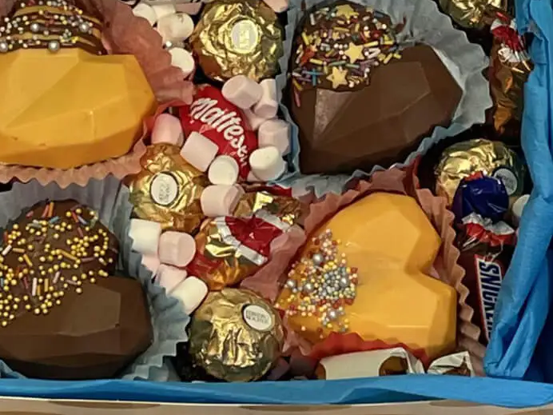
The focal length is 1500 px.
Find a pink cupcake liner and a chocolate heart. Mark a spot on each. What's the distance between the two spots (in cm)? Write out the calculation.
Pink cupcake liner: pixel (114, 39), depth ≈ 54.9 cm
Chocolate heart: pixel (375, 115), depth ≈ 52.4 cm
Difference in the image plane ≈ 9.7 cm
Depth difference = 54.9 - 52.4 = 2.5 cm
Total distance = √(difference in the image plane² + depth difference²) = √(9.7² + 2.5²) = 10.0 cm
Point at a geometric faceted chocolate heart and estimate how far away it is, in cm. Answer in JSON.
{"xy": [76, 334], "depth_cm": 49.8}
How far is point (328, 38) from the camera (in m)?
0.54
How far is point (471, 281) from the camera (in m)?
0.52
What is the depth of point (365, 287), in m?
0.51
